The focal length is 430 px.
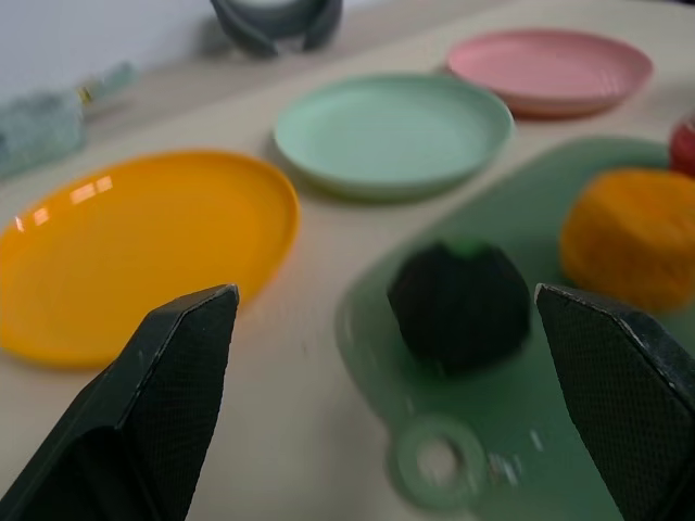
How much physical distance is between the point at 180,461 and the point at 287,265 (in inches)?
7.85

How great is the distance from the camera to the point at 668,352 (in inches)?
2.57

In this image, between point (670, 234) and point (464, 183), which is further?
point (464, 183)

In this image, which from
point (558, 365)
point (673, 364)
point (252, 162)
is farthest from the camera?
point (252, 162)

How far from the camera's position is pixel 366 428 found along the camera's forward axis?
0.184 meters

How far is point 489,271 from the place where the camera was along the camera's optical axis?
0.173 m

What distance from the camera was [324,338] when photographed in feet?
0.731

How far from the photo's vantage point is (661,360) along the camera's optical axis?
64mm

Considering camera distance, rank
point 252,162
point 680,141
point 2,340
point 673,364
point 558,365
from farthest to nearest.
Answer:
point 252,162
point 680,141
point 2,340
point 558,365
point 673,364

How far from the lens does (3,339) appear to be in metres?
0.222

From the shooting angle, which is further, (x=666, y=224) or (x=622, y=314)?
(x=666, y=224)

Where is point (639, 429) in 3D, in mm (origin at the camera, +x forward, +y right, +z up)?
(66, 46, -26)

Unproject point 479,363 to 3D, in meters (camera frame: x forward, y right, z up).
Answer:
(0.175, 0.054, -0.041)

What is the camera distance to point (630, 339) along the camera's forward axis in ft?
0.225

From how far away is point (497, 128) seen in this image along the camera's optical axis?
34.9 cm

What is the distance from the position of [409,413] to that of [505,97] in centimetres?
30.9

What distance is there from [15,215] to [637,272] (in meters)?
0.427

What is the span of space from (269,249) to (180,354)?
200 millimetres

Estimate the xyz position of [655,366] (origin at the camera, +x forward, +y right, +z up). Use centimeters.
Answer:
(6.3, 4.6, -1.6)

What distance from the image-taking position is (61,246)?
28.9 centimetres

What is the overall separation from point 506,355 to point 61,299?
0.251 metres

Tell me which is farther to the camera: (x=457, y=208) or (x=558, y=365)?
(x=457, y=208)

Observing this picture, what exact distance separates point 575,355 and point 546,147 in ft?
1.025
